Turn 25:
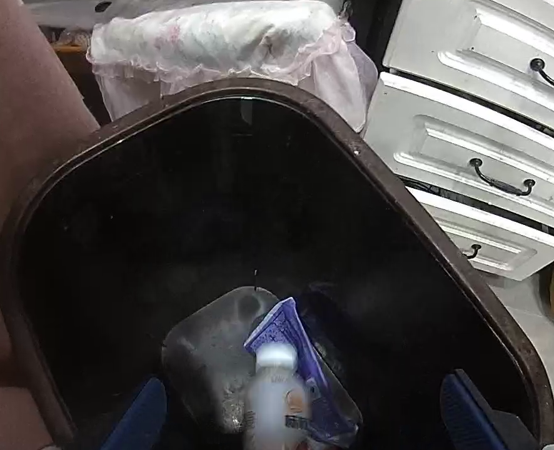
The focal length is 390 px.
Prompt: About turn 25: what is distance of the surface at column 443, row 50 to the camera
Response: 37.6 cm

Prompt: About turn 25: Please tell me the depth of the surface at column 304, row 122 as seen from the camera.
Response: 22.6 cm

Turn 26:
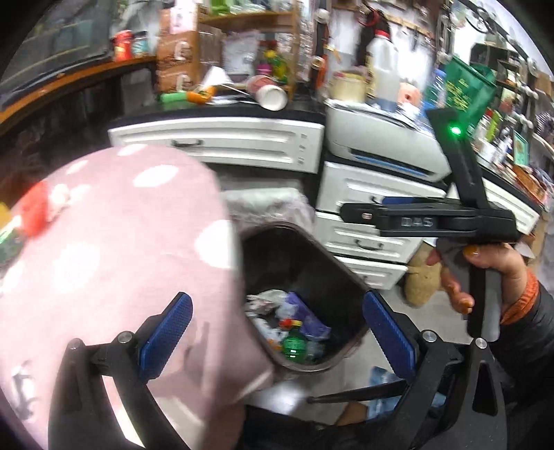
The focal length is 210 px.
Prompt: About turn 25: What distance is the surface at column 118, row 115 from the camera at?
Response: 52.3 cm

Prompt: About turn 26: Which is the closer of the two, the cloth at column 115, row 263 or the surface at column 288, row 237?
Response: the cloth at column 115, row 263

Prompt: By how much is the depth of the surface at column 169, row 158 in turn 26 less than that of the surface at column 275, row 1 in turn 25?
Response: 5.9 cm

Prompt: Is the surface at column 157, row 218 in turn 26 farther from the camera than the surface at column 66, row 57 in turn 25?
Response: no

